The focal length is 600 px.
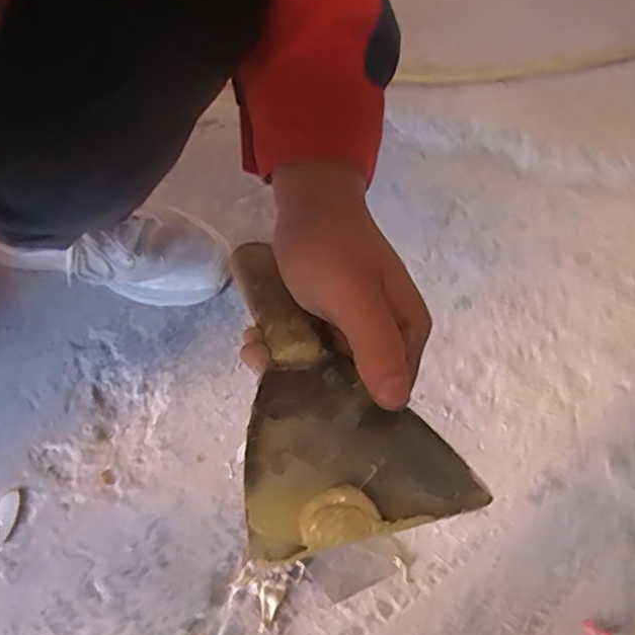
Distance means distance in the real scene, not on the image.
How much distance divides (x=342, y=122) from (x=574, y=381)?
420mm

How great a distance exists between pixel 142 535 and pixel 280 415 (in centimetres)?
33.6

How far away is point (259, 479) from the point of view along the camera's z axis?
0.764 feet

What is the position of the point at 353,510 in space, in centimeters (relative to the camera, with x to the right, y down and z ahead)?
(1.3, 7.0, 21.7)

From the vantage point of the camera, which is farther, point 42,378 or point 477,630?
point 42,378

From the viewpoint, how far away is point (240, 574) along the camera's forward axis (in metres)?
0.511

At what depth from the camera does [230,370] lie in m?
0.600

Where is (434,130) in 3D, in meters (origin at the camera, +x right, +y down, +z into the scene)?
(0.146, -0.234, 0.753)

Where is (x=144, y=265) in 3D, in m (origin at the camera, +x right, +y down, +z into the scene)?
(-0.174, -0.052, 0.605)

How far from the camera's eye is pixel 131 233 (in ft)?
1.990

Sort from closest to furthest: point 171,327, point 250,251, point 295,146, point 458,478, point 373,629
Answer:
1. point 458,478
2. point 295,146
3. point 250,251
4. point 373,629
5. point 171,327

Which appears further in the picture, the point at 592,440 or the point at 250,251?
the point at 592,440

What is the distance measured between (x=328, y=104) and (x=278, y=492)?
0.664ft

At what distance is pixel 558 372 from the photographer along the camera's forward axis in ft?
2.038

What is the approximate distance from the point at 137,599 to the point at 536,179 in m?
0.637

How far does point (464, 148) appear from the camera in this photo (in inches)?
29.69

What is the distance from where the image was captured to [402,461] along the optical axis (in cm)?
24.8

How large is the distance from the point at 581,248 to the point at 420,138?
23.7 centimetres

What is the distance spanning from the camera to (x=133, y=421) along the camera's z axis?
58.1 centimetres

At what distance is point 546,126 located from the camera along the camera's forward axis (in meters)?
0.758

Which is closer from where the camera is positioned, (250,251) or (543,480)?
(250,251)

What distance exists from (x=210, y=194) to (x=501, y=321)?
1.230 feet

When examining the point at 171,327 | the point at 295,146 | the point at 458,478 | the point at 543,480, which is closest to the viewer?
the point at 458,478
